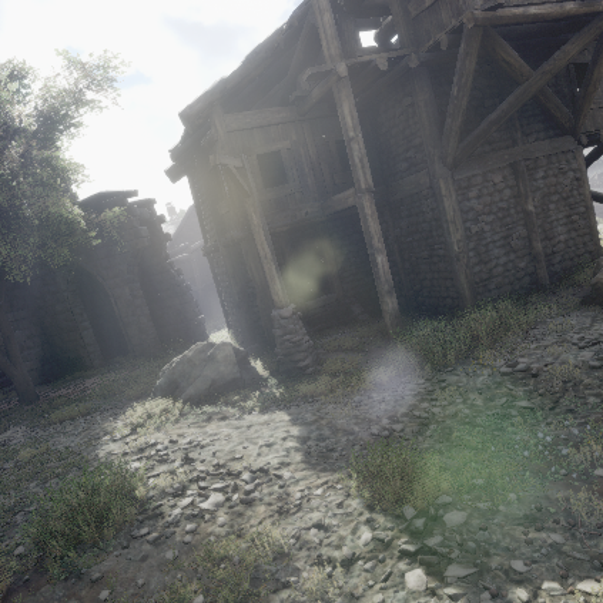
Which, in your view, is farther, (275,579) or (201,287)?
(201,287)

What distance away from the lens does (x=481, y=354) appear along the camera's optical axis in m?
8.55

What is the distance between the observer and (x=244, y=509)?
212 inches

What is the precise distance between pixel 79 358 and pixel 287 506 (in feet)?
56.6

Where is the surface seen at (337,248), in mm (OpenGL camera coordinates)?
(1301, 1801, -15981)

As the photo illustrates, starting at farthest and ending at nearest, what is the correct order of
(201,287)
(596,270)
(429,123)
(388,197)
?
(201,287)
(388,197)
(429,123)
(596,270)

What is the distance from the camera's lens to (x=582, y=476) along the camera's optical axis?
14.7 feet

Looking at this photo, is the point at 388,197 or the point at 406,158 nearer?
the point at 406,158

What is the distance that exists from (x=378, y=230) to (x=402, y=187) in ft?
8.82

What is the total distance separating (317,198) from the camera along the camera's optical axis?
13426 mm

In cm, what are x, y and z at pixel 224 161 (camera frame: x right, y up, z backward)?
(-152, 281, -960)

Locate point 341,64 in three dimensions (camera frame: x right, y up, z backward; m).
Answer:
(0.95, 5.32, -10.58)

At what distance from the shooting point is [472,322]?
9.53 m

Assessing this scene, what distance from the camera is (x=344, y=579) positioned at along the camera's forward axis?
158 inches

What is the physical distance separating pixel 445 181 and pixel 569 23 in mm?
5002

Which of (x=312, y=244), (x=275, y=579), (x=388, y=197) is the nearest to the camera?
(x=275, y=579)

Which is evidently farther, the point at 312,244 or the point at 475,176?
the point at 312,244

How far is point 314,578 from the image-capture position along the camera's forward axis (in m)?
3.97

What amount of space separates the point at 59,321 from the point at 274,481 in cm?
1741

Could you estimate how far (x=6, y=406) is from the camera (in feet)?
50.5

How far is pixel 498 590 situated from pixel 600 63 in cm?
1340

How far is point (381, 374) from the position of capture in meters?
9.20

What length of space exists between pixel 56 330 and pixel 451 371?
1775cm
